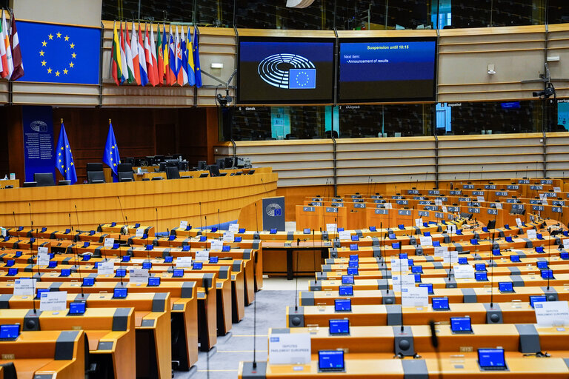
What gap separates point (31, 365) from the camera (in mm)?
5344

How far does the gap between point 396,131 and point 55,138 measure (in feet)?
43.1

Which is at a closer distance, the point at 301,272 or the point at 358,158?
the point at 301,272

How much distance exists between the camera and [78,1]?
65.8 feet

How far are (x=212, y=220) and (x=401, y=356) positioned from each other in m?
13.9

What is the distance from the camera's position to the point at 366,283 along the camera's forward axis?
27.0 ft

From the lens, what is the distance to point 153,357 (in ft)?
21.9

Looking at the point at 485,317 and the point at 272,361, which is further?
the point at 485,317

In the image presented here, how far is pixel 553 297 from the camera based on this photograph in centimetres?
714

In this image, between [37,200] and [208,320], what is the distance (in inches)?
358

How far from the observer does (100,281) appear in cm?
873

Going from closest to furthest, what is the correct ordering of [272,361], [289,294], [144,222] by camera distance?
[272,361], [289,294], [144,222]

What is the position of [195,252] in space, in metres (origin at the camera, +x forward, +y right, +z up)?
(11.26, -1.60, -1.13)

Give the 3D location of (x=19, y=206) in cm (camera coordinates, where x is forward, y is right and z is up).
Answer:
(1531, -653, -43)

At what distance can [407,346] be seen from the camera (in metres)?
5.55

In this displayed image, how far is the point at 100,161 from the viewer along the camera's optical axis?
23.9 meters

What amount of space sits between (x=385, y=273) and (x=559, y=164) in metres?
18.2

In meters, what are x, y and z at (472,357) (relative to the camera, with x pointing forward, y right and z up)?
(5.20, 1.57, -1.40)

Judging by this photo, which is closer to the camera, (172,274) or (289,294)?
(172,274)

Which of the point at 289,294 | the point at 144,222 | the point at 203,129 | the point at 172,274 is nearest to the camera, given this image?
the point at 172,274

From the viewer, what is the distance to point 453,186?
24.1 m

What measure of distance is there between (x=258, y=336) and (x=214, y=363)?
134 cm

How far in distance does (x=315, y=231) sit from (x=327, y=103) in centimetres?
954
